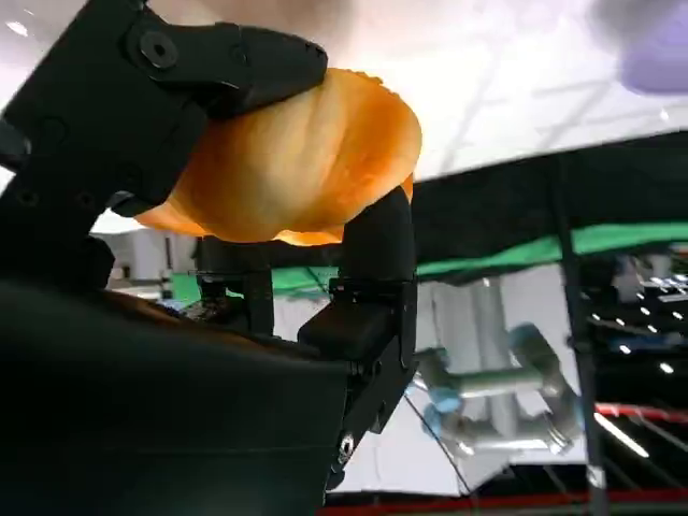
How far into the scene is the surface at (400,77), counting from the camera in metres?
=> ~0.23 metres
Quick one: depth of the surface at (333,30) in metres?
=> ~0.18 metres
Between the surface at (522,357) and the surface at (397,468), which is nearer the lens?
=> the surface at (522,357)
